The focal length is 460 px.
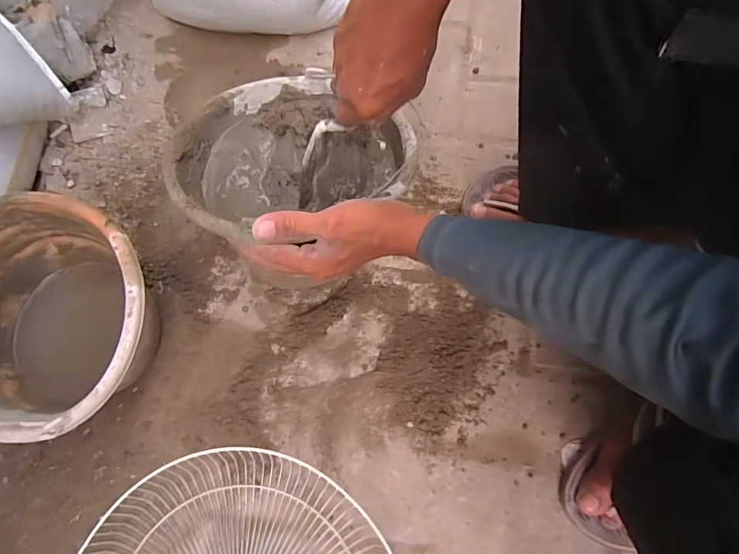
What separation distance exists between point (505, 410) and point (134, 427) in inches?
17.45

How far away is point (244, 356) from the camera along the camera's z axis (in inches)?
22.20

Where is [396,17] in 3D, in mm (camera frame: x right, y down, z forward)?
(19, -191, 342)

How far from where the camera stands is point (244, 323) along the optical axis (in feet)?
1.91

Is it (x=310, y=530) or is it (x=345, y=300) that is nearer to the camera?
(x=310, y=530)

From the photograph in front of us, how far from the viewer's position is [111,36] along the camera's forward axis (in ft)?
2.28

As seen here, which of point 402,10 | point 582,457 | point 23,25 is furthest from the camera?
point 23,25

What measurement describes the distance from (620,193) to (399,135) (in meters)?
0.22

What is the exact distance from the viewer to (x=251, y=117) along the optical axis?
0.55 meters

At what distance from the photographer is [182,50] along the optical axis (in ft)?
2.33

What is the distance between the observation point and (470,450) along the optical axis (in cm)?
54.1

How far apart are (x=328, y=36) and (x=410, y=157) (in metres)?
0.37

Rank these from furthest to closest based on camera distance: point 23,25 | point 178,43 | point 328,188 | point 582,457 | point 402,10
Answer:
point 178,43 > point 23,25 > point 582,457 > point 328,188 > point 402,10

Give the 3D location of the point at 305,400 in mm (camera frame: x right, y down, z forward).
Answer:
(-79, 150, 554)

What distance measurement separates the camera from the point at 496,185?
62.6cm

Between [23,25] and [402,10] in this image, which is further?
[23,25]

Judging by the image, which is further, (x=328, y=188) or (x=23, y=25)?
(x=23, y=25)

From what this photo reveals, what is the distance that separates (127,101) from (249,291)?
363mm

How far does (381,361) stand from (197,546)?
290 millimetres

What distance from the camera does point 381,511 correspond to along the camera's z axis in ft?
1.68

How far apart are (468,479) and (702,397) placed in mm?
312

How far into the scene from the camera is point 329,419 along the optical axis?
0.55 meters

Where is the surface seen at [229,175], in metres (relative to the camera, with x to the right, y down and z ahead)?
(-0.161, -0.116, 0.514)
